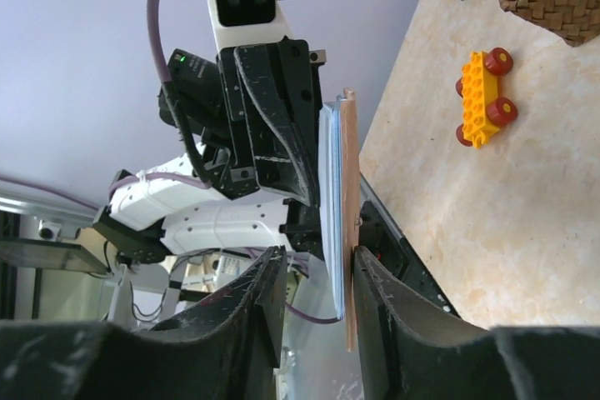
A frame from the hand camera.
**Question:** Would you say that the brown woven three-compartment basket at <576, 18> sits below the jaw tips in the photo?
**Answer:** no

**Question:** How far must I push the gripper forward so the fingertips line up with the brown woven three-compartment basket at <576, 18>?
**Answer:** 205 millimetres

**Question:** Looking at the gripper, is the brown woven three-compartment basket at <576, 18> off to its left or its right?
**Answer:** right

